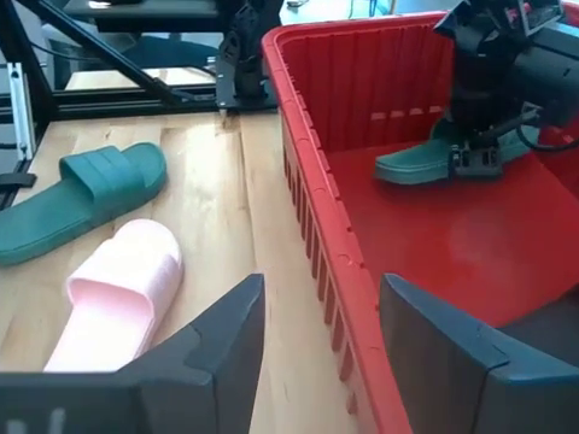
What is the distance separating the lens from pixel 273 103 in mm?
727

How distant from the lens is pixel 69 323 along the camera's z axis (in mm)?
397

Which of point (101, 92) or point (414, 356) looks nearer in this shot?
point (414, 356)

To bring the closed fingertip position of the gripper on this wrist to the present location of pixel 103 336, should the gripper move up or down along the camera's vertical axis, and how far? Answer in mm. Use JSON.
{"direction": "down", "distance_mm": 101}

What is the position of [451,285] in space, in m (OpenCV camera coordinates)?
(0.193, 0.081, 0.464)

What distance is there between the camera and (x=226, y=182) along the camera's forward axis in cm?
59.8

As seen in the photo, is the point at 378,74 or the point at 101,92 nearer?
the point at 378,74

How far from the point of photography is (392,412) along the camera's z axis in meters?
0.187

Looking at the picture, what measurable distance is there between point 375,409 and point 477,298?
314 mm

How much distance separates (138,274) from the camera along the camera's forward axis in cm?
40.9

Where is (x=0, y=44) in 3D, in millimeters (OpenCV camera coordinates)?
(-444, -266, 600)

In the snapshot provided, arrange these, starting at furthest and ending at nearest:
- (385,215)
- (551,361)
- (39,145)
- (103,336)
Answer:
(39,145) → (385,215) → (103,336) → (551,361)

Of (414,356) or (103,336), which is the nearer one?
(414,356)

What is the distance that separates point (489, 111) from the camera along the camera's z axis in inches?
16.82

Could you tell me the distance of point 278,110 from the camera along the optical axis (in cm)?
74.3

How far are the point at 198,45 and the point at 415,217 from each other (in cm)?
78.2

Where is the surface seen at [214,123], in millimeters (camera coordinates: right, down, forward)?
(-136, -169, 709)

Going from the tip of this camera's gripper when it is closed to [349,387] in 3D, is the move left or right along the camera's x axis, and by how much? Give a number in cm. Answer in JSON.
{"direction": "right", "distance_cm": 4.7}

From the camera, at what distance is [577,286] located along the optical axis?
411 mm

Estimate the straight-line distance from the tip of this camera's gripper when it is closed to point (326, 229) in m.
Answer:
0.161

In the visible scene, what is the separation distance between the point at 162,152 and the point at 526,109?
480mm

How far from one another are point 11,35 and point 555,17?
71.5 centimetres

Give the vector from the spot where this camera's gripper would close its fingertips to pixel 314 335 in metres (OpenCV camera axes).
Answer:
(0.016, 0.110, 0.318)

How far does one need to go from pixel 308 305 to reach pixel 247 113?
0.416 metres

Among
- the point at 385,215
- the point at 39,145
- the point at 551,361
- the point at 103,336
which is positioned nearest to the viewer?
the point at 551,361

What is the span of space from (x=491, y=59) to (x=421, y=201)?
0.748 feet

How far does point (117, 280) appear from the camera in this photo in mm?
398
